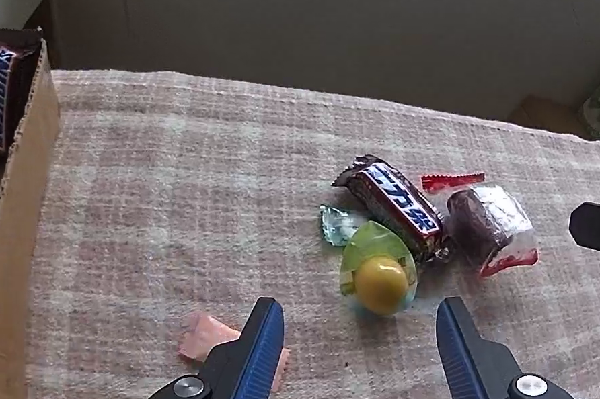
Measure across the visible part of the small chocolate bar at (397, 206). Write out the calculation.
True span ~ 7.5 cm
Edges: (351, 164), (446, 251)
Span in the image = sqrt((446 - 351)**2 + (251 - 164)**2) = 129 px
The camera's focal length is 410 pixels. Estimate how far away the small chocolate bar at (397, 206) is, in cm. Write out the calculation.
Depth = focal length * true span / span in the image = 410 * 7.5 / 129 = 23.8 cm
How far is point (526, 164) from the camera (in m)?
0.33
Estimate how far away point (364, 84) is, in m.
0.76
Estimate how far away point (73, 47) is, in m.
0.56
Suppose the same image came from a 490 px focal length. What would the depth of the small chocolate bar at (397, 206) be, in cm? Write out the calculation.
Depth = focal length * true span / span in the image = 490 * 7.5 / 129 = 28.5 cm
